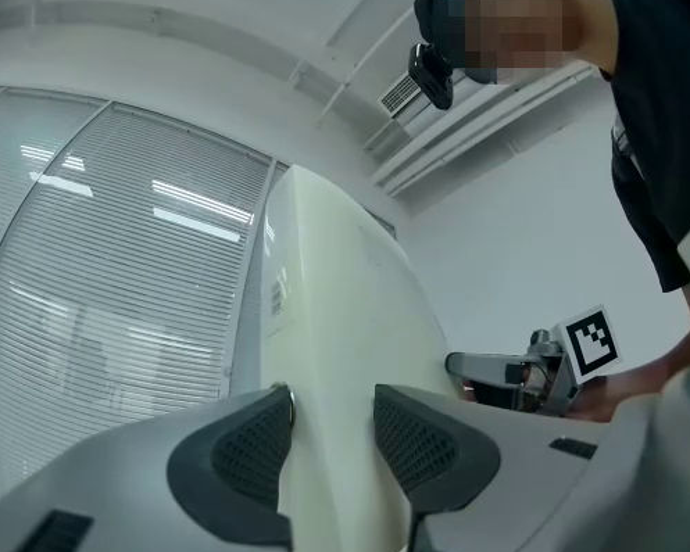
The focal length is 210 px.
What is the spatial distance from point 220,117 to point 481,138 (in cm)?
203.0

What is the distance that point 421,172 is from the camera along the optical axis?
193.7 cm

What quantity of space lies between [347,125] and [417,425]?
109.31 inches

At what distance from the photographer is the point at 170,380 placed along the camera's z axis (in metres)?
0.544

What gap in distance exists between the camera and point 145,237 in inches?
25.38

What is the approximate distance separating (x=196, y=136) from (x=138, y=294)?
97.3cm

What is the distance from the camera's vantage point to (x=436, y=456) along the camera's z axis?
52 millimetres

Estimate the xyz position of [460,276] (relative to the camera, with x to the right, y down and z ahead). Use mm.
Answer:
(879, -2, 1504)

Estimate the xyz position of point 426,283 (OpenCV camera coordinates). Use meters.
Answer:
(0.686, 0.060, 1.705)

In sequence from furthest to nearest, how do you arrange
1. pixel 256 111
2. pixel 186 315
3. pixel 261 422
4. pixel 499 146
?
1. pixel 499 146
2. pixel 256 111
3. pixel 186 315
4. pixel 261 422

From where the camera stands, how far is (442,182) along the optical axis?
2.032 m

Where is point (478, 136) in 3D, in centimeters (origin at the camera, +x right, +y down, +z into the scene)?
(115.7, -121.9, 148.9)

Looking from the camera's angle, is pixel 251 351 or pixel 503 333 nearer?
pixel 251 351

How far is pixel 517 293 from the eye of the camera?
1159 millimetres

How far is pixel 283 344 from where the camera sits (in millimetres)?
104

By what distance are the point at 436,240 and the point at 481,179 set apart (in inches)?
28.46

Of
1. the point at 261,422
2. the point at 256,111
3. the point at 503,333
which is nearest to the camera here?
the point at 261,422

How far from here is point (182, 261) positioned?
0.720 metres

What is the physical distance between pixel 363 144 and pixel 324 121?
0.536m

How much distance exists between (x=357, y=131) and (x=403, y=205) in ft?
3.653

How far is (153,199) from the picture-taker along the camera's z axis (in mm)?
708

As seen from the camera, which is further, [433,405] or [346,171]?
[346,171]
